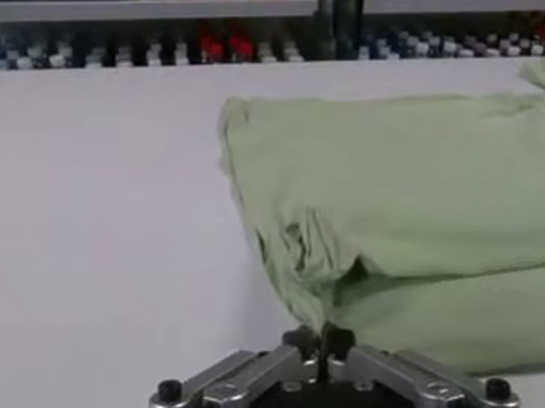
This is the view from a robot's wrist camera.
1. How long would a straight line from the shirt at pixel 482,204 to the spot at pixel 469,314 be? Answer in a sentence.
The shirt at pixel 482,204 and the spot at pixel 469,314 sit about 10.6 cm from each other.
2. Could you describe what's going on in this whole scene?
A gripper is at the edge of a pale green, partly folded cloth lying on a white tabletop. Behind the table there are rows of small, blurry items, mostly dark and whitish with a couple of red ones.
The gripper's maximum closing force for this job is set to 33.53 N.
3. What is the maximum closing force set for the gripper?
33.53 N
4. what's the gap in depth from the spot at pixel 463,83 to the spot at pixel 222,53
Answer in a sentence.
Compared with the spot at pixel 463,83, the spot at pixel 222,53 is farther from the lens by 74.3 cm.
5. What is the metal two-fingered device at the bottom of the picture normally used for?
Gripping and picking up objects.
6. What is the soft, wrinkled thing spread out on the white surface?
It is a piece of light green fabric, likely a garment such as a shirt.
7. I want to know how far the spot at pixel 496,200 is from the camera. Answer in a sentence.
The depth of the spot at pixel 496,200 is 33.4 cm.
